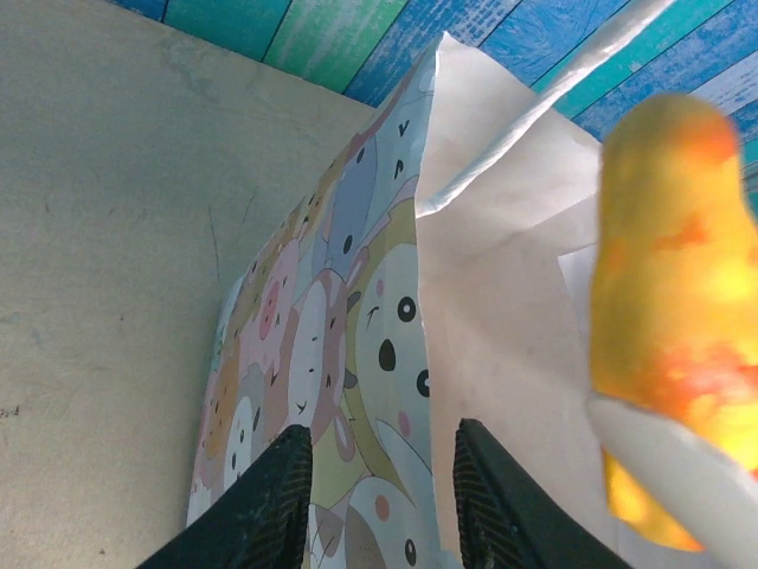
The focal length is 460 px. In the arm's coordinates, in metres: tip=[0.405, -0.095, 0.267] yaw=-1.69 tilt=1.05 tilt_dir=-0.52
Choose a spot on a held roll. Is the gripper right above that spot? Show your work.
Held roll: pixel (675, 296)
Going straight down, the gripper lands at: (384, 445)
Gap right in the picture ≈ 0.047 m
Gap up in the picture ≈ 0.029 m
Picture right, in the arm's axes = (cos(yaw), sin(yaw)) = (cos(-1.69), sin(-1.69)) = (-0.119, -0.993)
Picture up, in the arm's axes = (-sin(yaw), cos(yaw)) = (0.993, -0.119)
Move = gap right × picture right + gap up × picture up = 0.047 × (-0.119, -0.993) + 0.029 × (0.993, -0.119) = (0.023, -0.050) m
New position = tip + move = (0.405, -0.095) + (0.023, -0.050) = (0.428, -0.145) m
Distance to move = √(0.023² + (-0.050)²) = 0.055 m
Lined up (within 0.02 m)? 0.055 ≥ 0.02, so no
